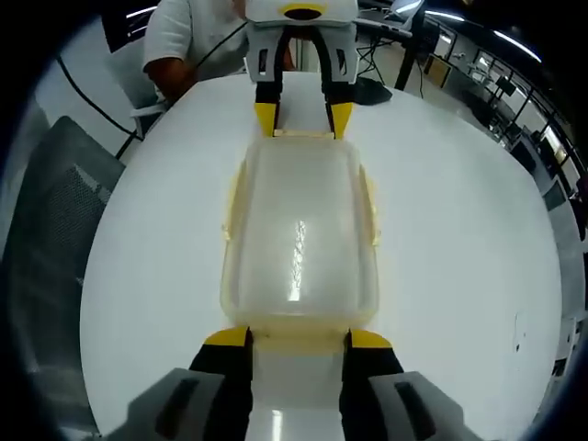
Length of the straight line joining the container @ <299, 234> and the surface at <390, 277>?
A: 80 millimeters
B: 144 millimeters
A
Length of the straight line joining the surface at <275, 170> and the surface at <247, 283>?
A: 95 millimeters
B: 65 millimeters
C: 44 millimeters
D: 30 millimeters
A
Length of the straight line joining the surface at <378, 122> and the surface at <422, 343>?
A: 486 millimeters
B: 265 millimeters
B
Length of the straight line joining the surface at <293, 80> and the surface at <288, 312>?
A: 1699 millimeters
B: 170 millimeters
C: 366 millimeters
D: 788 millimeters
C
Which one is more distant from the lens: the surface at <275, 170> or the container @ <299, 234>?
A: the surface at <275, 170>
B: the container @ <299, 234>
A
